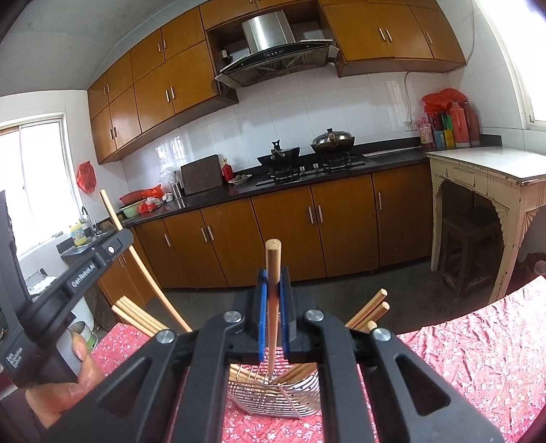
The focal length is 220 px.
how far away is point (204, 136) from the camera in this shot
182 cm

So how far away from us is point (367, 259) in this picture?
135 cm

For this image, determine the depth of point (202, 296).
166 cm

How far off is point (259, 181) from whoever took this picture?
154 cm

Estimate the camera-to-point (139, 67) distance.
130 cm

